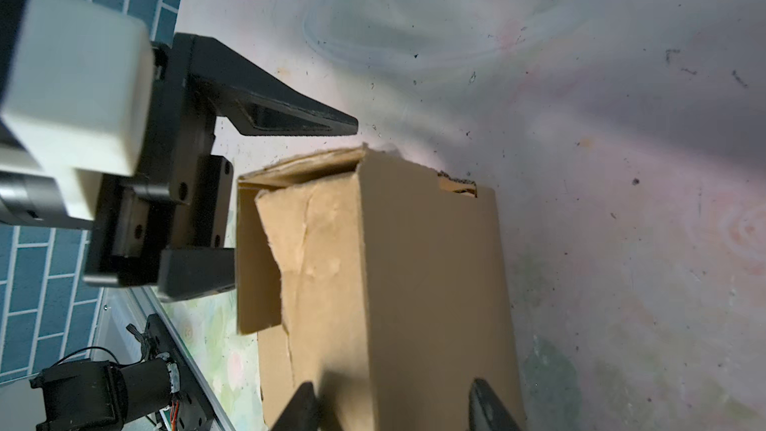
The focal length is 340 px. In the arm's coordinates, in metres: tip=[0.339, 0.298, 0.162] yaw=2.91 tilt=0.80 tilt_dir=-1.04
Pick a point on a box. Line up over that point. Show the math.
Box: pixel (372, 292)
Spot straight below the gripper: (386, 398)
Offset right in the image ≈ 0.005 m (as if seen from straight overhead; perspective puts the point's pixel left of the landing spot)
Offset up in the image ≈ 0.029 m
Image right, in the arm's axes = (cos(yaw), sin(yaw)) = (cos(2.91), sin(2.91)) = (-0.973, 0.230)
Image up, in the arm's axes = (-sin(yaw), cos(yaw)) = (-0.230, -0.973)
Move = offset right × image right + offset up × image up = 0.005 × (-0.973, 0.230) + 0.029 × (-0.230, -0.973) = (-0.012, -0.027) m
Target = tip + move = (0.339, 0.298) + (-0.012, -0.027) = (0.327, 0.271) m
Distance to move = √((-0.012)² + (-0.027)²) = 0.030 m
Lined up already (within 0.02 m)? 0.030 ≥ 0.02, so no
